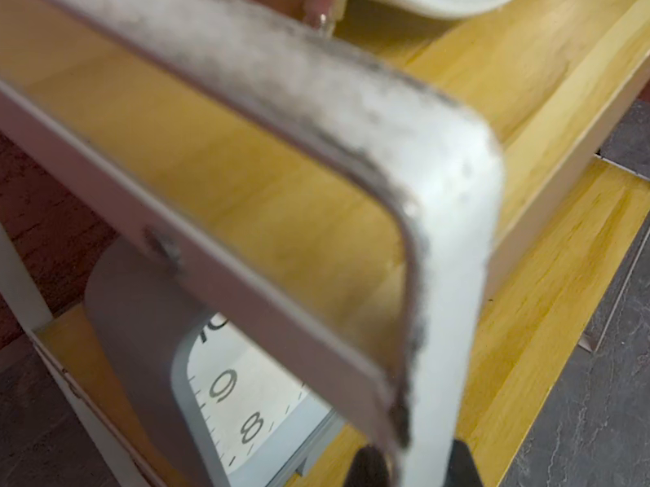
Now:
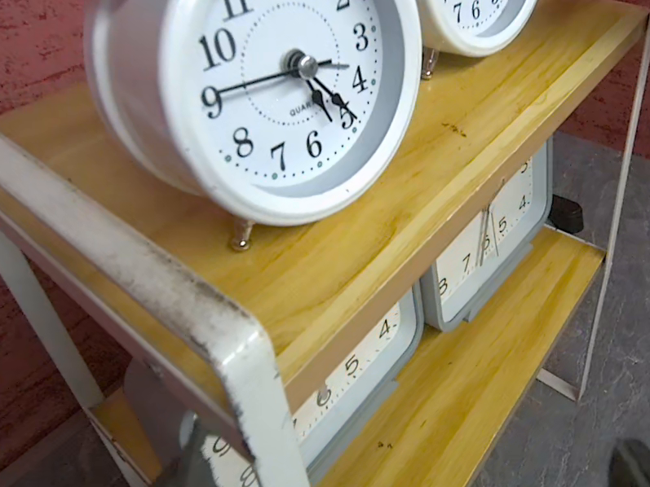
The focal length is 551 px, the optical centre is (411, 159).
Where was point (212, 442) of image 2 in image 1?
[209, 382]
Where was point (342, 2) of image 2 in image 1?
out of view
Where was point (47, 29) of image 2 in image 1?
out of view
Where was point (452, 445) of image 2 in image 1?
[502, 400]
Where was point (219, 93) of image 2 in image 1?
out of view
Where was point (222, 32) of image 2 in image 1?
out of view
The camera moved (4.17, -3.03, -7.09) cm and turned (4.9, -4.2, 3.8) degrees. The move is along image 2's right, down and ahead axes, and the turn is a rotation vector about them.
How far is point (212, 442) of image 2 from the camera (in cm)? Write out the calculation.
Same point in image 1: (209, 382)
Lens distortion: small, but non-square pixels can throw off triangulation
Estimated depth ≈ 23.8 cm
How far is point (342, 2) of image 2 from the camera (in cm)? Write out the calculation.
Same point in image 1: out of view, so can't triangulate
Estimated depth ≈ 16.1 cm
